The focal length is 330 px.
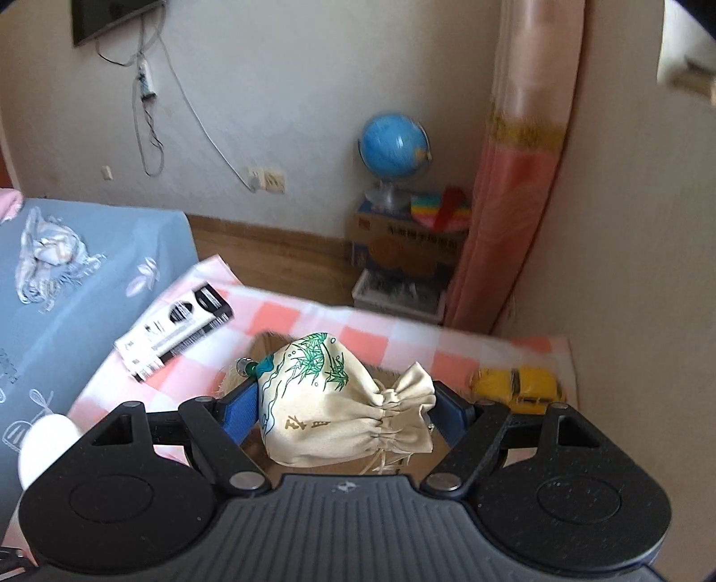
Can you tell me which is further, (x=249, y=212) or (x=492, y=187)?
(x=249, y=212)

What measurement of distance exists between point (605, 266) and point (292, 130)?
1.074 meters

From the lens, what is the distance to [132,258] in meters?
0.676

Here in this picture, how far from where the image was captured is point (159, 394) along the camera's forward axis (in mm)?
331

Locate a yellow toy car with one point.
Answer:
(518, 388)

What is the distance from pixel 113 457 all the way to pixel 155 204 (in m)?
1.871

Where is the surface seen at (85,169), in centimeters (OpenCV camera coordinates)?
(-165.0, -86.5, 147.0)

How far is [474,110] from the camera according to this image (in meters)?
0.832

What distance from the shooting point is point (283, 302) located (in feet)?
1.405

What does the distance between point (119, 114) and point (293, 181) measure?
1027 millimetres

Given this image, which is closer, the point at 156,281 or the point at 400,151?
the point at 156,281

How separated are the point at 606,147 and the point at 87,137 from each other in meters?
2.242

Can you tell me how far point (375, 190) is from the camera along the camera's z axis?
3.371 feet

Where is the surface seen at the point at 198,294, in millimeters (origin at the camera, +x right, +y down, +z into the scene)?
(-199, -17, 412)

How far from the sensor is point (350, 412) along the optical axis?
113 mm

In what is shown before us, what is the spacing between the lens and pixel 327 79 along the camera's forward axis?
896 mm

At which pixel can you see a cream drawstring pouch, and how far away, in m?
(341, 398), 0.115 m

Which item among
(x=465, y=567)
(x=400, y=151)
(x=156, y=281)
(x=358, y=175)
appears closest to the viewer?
(x=465, y=567)

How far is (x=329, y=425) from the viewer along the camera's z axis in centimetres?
11.1
